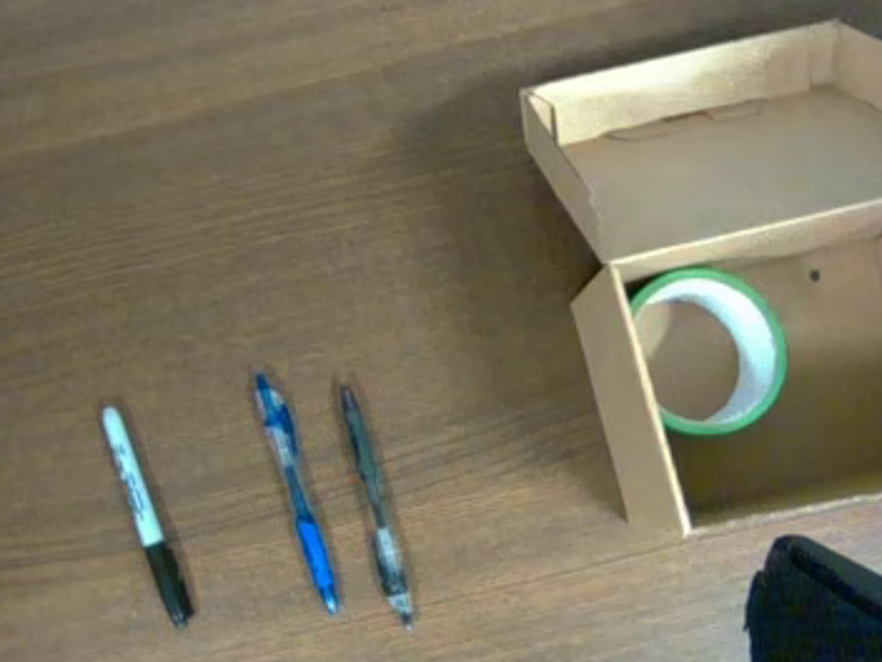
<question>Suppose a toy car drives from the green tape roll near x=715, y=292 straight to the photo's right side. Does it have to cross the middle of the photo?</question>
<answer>No.</answer>
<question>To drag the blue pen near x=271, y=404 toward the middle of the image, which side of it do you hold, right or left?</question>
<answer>Right.</answer>
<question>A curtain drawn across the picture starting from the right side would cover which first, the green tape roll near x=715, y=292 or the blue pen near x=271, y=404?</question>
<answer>The green tape roll.</answer>
